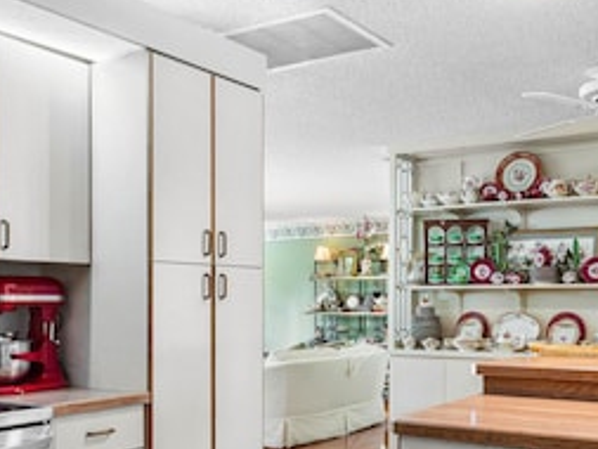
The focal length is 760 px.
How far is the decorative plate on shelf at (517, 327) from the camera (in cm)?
530.5
